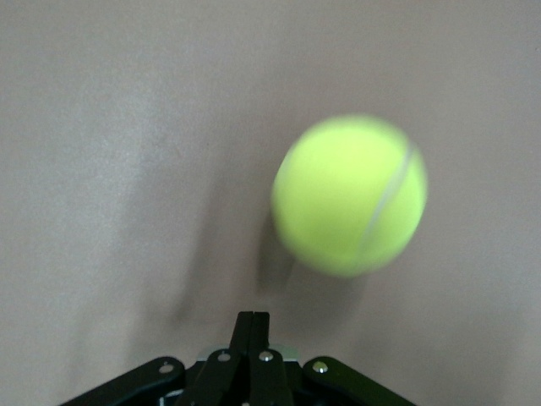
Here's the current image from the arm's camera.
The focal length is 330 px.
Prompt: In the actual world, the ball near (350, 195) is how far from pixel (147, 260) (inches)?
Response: Approximately 3.9 inches.

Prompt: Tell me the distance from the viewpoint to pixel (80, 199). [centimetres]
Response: Approximately 15.0 centimetres.

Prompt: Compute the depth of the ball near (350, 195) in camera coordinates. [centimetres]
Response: Approximately 12.3 centimetres.

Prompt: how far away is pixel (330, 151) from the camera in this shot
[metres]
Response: Approximately 0.127 metres.

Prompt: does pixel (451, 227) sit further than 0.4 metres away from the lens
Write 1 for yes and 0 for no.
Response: 0

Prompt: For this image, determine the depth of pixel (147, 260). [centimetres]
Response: Approximately 15.7 centimetres.

